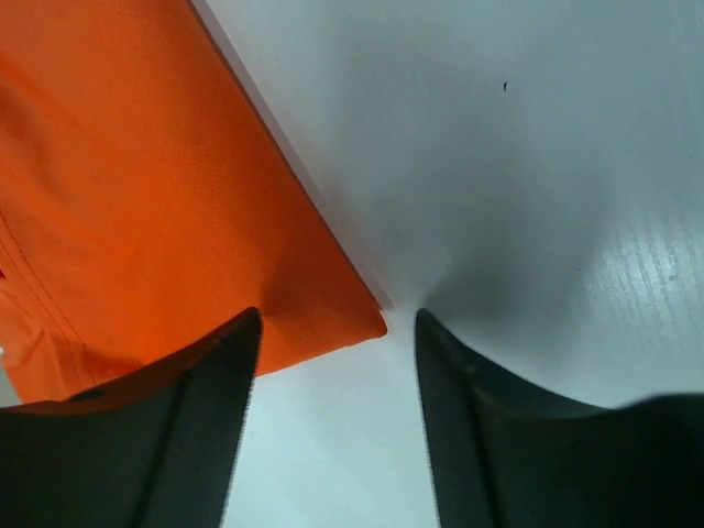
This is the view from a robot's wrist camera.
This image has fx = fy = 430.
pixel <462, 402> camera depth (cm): 8.1
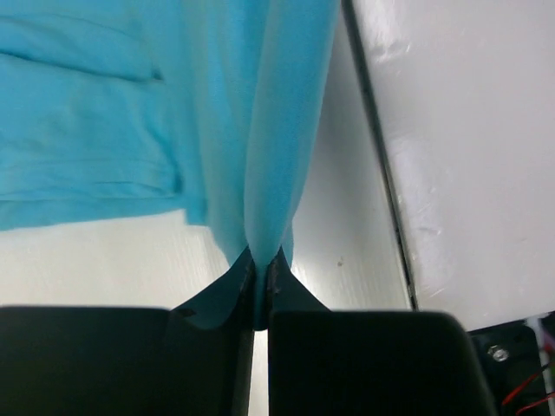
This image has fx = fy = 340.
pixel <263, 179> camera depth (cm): 13.2
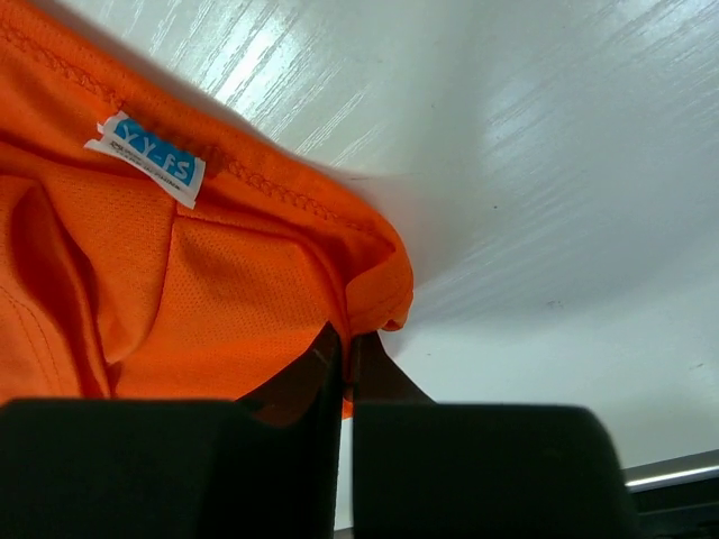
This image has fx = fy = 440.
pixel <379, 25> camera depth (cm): 8.7
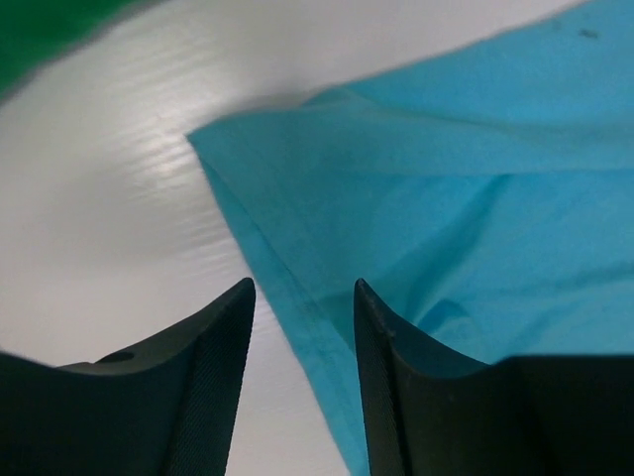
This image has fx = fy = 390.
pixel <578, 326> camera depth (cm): 23.0
